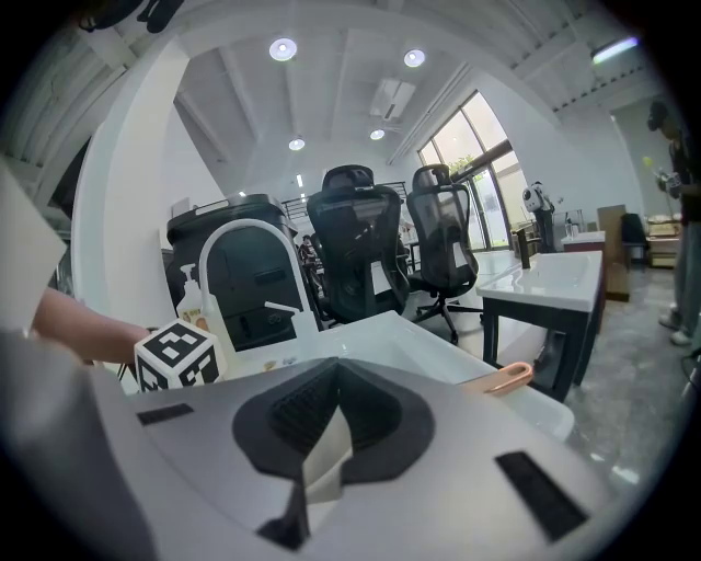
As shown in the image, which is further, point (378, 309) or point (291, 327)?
point (378, 309)

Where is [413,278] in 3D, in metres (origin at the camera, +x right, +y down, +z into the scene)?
(0.481, -0.005, 1.104)

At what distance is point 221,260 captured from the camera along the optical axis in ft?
1.730

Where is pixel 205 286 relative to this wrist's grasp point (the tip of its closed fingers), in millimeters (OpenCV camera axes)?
(-260, -40, 158)

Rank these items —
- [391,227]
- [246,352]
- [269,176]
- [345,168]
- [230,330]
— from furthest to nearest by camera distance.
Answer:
[269,176] > [391,227] > [345,168] > [230,330] > [246,352]

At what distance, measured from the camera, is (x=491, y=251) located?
3.780m

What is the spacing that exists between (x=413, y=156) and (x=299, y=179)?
4138 mm

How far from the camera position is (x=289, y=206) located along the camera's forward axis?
5.095m

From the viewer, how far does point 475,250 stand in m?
4.186

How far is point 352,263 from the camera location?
815 mm

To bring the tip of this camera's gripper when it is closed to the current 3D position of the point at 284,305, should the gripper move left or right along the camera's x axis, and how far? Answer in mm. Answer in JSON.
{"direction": "left", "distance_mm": 224}

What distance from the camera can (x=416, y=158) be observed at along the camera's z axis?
490.6cm

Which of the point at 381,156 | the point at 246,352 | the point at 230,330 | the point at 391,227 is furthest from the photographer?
the point at 381,156

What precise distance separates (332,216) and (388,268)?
381 mm

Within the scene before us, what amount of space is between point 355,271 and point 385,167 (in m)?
6.128

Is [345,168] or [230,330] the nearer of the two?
[230,330]

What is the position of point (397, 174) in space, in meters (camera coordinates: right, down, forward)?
(1.931, -3.849, 5.344)

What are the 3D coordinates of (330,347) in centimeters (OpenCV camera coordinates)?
(-3.6, 17.5, 40.4)

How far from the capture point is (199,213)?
0.447 metres

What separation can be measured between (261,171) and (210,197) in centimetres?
322.1

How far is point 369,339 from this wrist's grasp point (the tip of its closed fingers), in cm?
32.6

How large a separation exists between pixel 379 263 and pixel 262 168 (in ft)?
18.500

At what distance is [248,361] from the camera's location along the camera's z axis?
401 mm

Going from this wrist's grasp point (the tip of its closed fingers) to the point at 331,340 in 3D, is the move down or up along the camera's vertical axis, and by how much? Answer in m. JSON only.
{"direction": "down", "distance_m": 0.110}

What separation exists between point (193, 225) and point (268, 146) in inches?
220.50

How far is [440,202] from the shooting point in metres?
0.895

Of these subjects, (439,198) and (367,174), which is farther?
(439,198)
